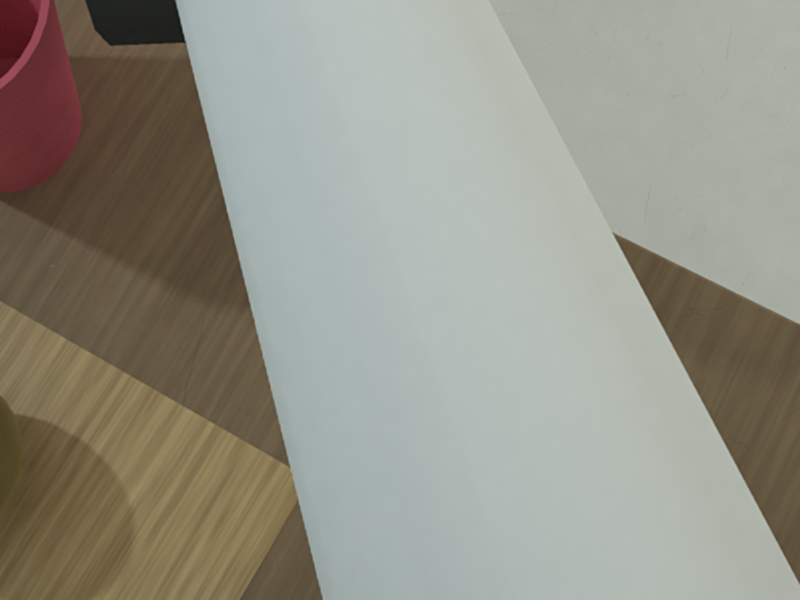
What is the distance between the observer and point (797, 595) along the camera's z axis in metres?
0.23

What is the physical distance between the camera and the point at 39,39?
19.80 inches

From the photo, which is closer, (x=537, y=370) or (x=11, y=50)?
(x=537, y=370)

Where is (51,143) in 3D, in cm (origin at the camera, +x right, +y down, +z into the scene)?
(-14.3, -6.4, 57.9)

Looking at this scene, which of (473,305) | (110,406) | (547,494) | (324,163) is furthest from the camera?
(110,406)

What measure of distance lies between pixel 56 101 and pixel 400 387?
35.0 cm

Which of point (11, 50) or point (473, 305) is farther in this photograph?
point (11, 50)

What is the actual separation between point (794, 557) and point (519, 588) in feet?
1.26

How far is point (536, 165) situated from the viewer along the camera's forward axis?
0.29m

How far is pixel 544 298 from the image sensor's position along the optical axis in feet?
0.83

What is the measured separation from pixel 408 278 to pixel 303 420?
34 mm

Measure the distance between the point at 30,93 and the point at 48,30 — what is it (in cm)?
2.6

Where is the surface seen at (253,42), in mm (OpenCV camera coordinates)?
(-34, -60, 330)

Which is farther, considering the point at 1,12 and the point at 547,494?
the point at 1,12

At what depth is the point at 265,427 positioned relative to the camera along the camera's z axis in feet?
1.90

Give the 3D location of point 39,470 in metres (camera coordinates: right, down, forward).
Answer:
(-0.147, 0.069, 0.576)

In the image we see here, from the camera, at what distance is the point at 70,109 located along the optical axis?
0.58 m

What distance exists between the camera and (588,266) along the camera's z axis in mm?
265

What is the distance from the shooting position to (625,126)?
58.98 inches

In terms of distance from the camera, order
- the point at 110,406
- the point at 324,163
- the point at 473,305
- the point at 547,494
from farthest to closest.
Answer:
the point at 110,406 → the point at 324,163 → the point at 473,305 → the point at 547,494

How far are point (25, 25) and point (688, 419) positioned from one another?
16.68 inches

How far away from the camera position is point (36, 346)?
0.59 meters

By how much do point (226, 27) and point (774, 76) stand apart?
1262mm
